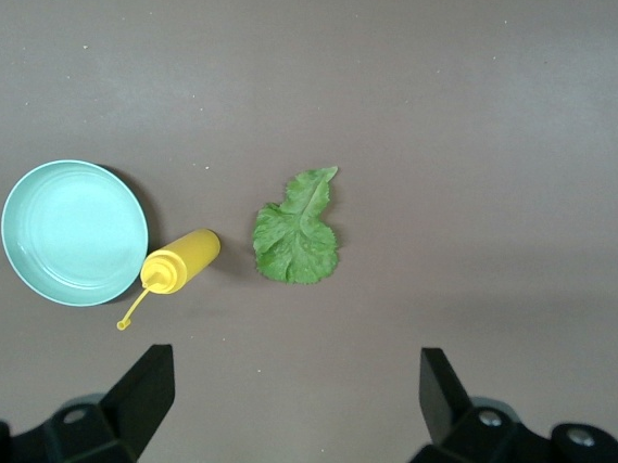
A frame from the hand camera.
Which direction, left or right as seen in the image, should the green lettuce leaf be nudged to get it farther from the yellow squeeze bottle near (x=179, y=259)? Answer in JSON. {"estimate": "right"}
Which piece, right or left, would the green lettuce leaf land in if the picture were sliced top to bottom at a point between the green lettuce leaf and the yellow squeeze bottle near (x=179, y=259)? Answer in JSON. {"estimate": "right"}
